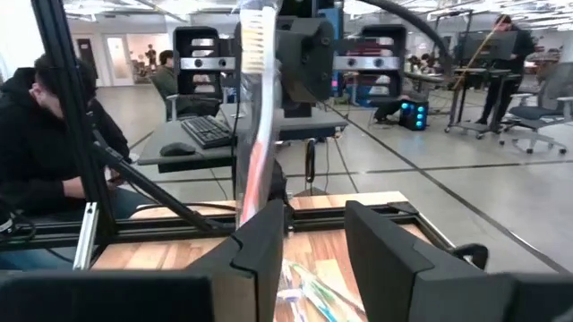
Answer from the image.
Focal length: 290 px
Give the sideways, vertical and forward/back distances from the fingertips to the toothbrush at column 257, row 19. left 2.5 centimetres; up 7.1 centimetres; forward 6.0 centimetres
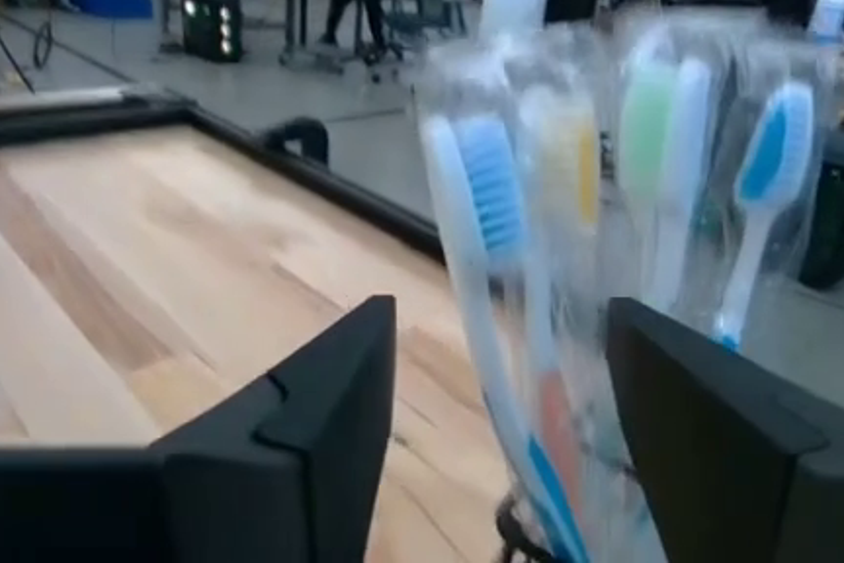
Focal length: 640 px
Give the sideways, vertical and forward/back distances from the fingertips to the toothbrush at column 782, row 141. right 6.9 centimetres; up 2.0 centimetres; forward 4.8 centimetres
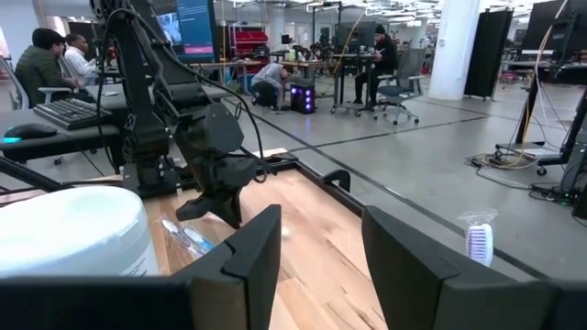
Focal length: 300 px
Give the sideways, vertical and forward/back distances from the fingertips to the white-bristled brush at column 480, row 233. right 13.5 centimetres; down 7.4 centimetres; forward 10.2 centimetres
